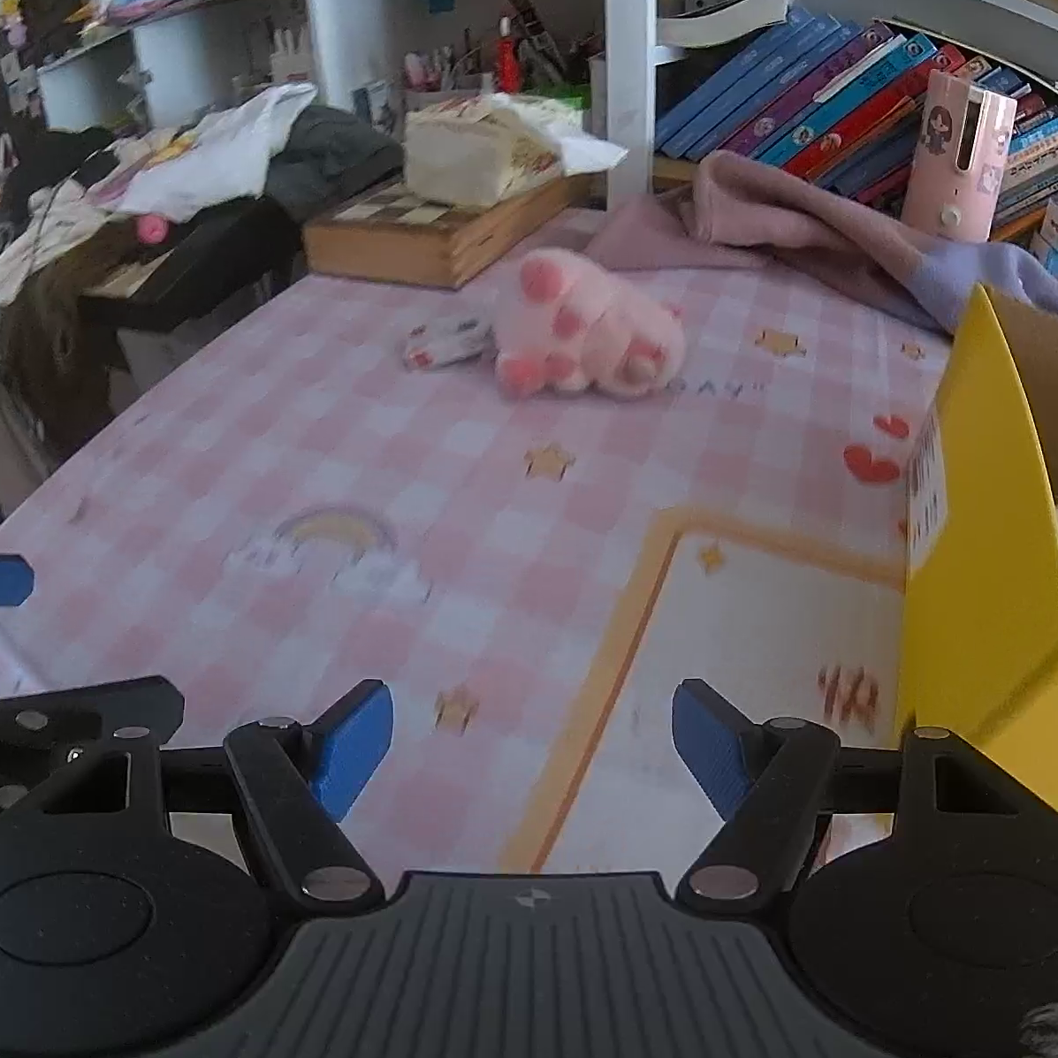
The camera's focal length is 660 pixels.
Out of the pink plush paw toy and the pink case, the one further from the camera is the pink case.
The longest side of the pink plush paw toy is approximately 4.0 inches.
